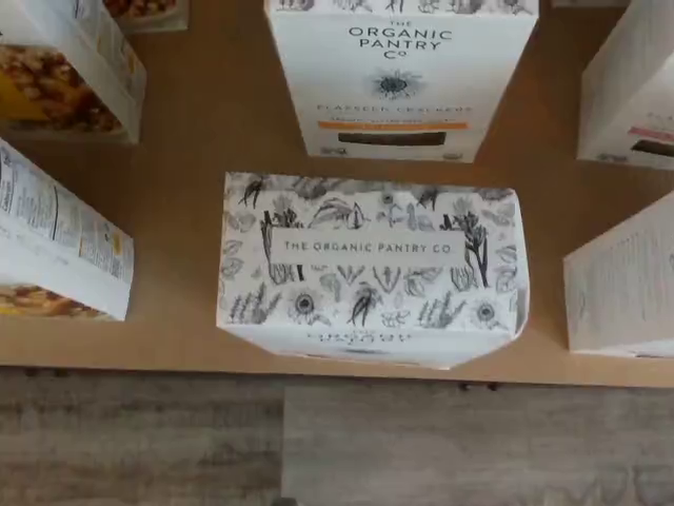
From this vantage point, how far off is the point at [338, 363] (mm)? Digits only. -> 425
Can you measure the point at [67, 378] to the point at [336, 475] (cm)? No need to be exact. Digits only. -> 22
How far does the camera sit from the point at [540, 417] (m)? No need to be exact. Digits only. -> 0.49
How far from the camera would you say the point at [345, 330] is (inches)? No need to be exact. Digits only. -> 10
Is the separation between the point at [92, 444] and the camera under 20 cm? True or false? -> False.
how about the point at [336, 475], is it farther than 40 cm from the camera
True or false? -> True.
